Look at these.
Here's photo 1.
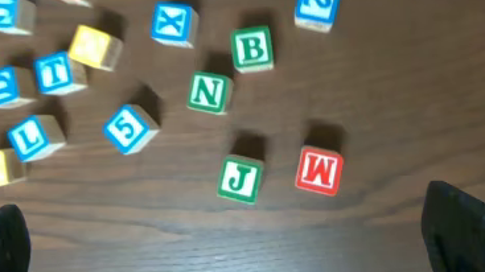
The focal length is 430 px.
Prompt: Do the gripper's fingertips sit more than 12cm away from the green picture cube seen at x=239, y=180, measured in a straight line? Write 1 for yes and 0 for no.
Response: 1

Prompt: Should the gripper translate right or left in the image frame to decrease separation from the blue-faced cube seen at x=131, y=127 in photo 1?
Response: left

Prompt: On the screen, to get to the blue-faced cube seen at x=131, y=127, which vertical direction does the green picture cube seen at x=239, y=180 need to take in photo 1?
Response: up

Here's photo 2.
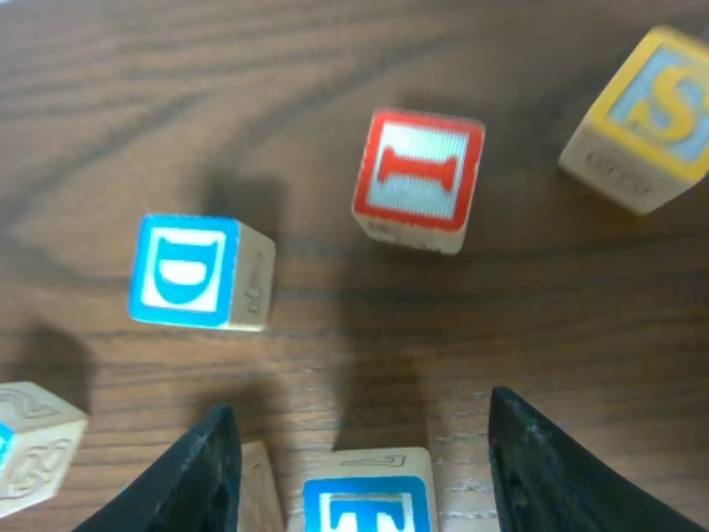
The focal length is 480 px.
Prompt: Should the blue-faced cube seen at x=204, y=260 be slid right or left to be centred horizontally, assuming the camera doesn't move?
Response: right

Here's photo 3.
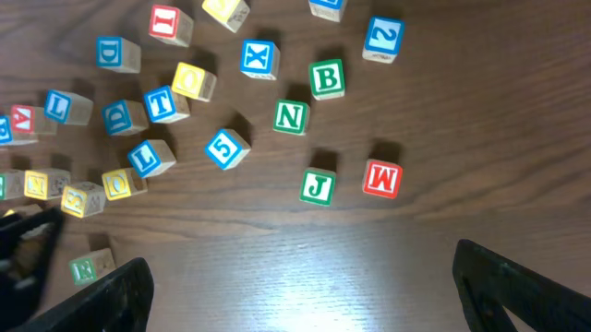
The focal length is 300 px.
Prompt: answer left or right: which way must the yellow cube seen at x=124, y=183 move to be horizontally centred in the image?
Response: right

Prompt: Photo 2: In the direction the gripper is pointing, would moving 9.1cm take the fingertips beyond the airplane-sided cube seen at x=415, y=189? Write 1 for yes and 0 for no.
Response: 1

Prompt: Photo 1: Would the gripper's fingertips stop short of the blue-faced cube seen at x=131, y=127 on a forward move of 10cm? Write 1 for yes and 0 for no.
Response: 1

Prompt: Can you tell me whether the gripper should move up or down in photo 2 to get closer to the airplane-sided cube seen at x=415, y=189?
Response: up

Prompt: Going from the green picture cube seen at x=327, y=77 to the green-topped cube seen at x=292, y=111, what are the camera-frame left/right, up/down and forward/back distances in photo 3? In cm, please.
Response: left: 3.2cm, down: 3.0cm and forward: 0.7cm

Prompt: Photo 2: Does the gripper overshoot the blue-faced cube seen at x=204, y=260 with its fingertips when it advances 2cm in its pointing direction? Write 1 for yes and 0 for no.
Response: 0

